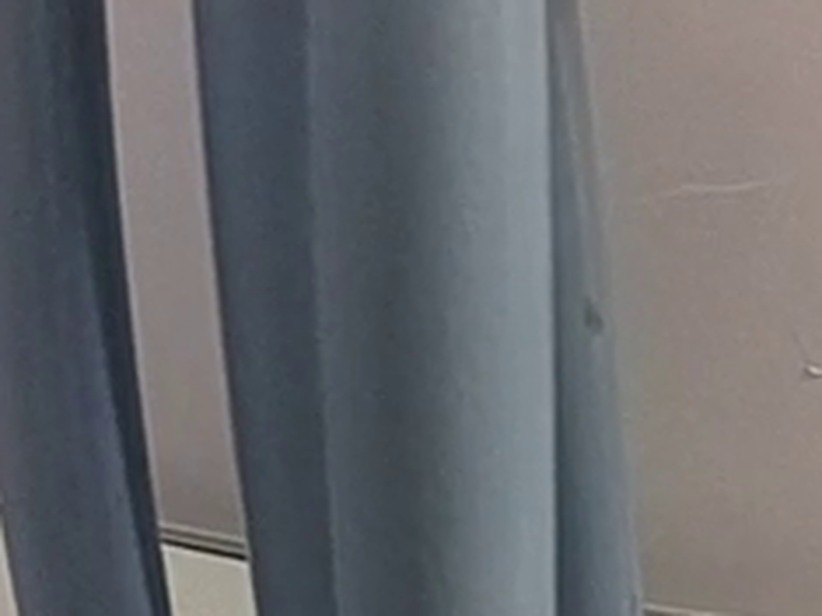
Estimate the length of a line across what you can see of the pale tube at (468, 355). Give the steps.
True span ≈ 1.2 cm
Edges: (324, 359), (555, 354)
Span in pixels = √((555 − 324)² + (359 − 354)²) = 231 px
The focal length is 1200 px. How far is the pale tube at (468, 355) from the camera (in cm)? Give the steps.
Depth = focal length × true span / span in pixels = 1200 × 1.2 / 231 = 6.2 cm
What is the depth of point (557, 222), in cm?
6.2
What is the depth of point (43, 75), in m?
0.075
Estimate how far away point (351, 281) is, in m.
0.060
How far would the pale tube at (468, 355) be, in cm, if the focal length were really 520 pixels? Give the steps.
Depth = focal length × true span / span in pixels = 520 × 1.2 / 231 = 2.7 cm
